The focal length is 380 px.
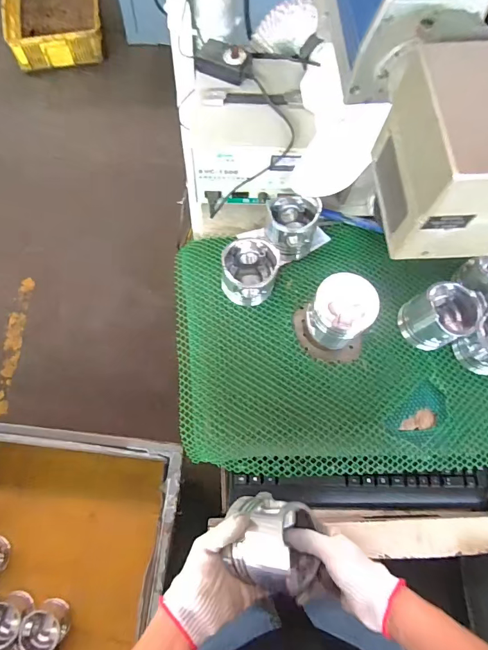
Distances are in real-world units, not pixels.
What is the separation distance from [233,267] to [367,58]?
13.63 inches

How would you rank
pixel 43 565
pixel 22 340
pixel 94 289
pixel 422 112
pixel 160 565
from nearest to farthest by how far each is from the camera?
pixel 422 112 → pixel 160 565 → pixel 43 565 → pixel 22 340 → pixel 94 289

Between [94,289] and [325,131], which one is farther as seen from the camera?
[94,289]

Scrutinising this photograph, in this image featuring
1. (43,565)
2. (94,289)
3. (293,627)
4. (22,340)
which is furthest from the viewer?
(94,289)

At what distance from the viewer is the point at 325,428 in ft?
1.954

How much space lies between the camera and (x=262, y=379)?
621 millimetres

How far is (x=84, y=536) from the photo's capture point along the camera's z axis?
0.933m

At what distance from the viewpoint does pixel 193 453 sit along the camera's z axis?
59.5 cm

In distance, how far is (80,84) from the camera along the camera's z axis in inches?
70.16

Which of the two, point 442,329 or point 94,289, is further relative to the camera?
point 94,289

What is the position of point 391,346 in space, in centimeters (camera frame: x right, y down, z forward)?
(24.2, 3.8, 65.1)

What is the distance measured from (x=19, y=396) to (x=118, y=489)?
68.0 cm

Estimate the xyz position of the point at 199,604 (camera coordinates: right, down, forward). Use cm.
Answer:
(-4.7, 29.2, 38.3)

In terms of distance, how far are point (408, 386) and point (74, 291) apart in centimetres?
136.1

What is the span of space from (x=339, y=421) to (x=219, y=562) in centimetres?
28.1

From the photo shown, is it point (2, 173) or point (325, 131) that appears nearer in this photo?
point (325, 131)

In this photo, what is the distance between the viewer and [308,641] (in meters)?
0.386

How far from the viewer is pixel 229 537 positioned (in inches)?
15.82

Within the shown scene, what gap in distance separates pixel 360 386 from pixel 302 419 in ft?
0.357

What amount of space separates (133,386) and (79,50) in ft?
5.062

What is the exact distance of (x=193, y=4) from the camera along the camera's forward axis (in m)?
0.650

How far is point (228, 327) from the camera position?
25.49 inches

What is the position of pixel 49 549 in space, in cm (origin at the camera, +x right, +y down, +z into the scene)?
(-49.1, 56.6, 90.1)
